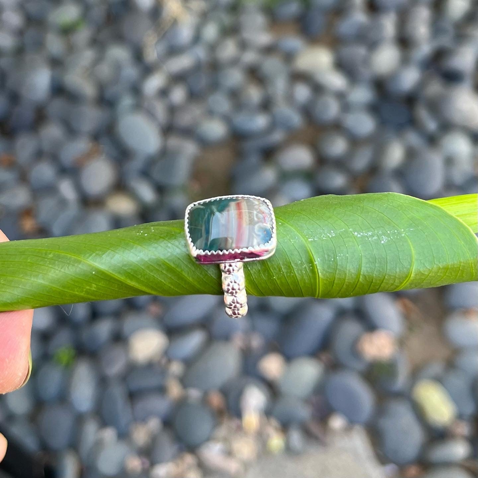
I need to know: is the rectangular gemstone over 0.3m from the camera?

No.

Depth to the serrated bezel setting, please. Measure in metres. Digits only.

0.14

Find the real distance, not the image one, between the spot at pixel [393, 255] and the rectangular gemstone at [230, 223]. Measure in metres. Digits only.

0.03

